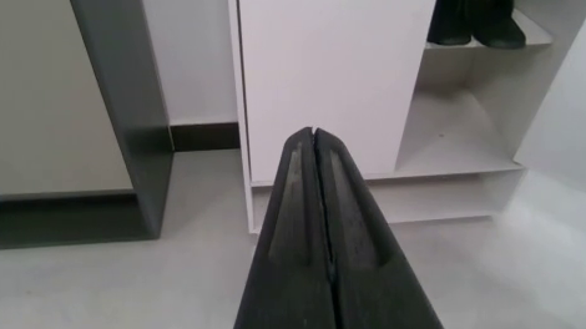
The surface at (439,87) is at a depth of 91.7 cm.
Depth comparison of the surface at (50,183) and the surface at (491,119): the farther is the surface at (491,119).
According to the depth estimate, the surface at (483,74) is 87.5 cm from the camera.
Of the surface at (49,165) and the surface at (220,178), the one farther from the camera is the surface at (220,178).
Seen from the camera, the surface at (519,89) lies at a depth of 74.5 cm.
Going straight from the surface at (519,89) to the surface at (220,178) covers 62.1 cm.
